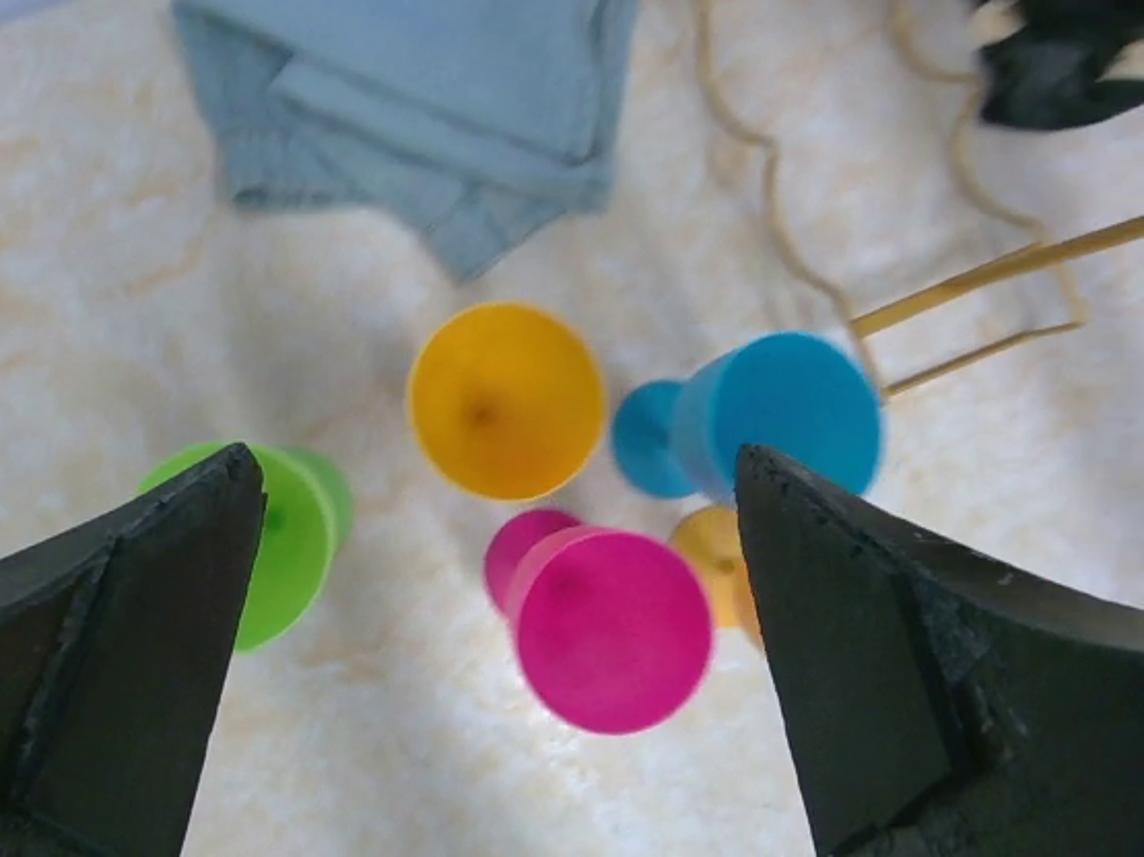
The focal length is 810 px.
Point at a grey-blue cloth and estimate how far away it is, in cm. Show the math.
Location: (413, 54)
Opposite edges: (192, 74), (623, 74)
Size in the image = 623 - 192 = 431 px
Physical size ≈ 27.0 cm
Distance = focal length * physical size / size in the image = 810 * 27.0 / 431 = 50.7 cm
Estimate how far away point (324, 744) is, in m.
0.47
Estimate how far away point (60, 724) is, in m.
0.08
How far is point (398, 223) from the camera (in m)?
0.50
